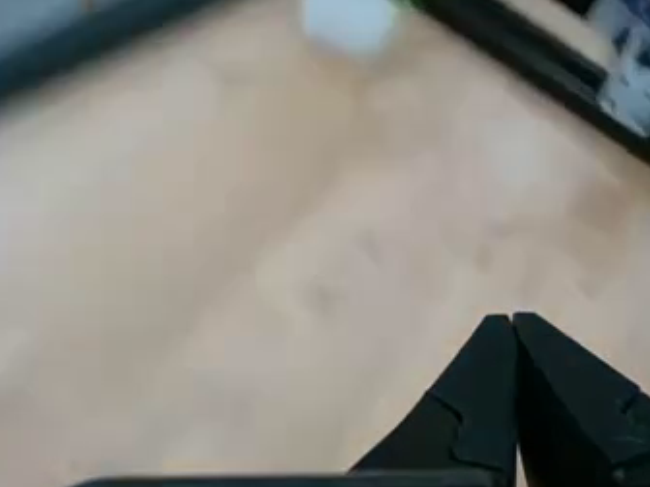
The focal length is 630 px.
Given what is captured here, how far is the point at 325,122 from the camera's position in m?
0.415

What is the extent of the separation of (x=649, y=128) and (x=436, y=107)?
188 mm

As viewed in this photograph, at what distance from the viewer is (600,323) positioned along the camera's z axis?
37.3cm

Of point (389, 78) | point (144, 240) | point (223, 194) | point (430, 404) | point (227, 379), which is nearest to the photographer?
point (430, 404)

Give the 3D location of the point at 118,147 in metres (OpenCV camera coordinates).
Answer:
(-0.108, -0.052, 0.362)

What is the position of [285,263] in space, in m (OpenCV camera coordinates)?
(-0.020, 0.011, 0.345)

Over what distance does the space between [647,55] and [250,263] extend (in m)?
0.415

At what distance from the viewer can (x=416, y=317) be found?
0.345m

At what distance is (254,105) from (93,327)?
6.77 inches

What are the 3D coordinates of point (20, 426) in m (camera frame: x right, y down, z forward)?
(-0.117, 0.071, 0.273)

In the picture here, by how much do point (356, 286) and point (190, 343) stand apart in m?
0.091

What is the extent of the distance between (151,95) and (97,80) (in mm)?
29

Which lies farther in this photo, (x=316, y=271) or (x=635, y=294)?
(x=635, y=294)

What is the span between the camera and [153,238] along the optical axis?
0.335 m

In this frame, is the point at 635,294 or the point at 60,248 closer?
the point at 60,248

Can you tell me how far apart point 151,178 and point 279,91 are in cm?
10.9

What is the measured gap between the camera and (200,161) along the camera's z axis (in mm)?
370

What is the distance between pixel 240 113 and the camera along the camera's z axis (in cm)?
40.0

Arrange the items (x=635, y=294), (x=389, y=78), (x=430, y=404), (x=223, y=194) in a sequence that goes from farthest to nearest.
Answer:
(x=389, y=78) → (x=635, y=294) → (x=223, y=194) → (x=430, y=404)

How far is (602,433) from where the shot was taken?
0.199ft

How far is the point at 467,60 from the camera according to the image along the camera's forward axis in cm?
50.0

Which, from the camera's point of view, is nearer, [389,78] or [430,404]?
[430,404]

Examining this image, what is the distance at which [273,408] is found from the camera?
0.298 metres
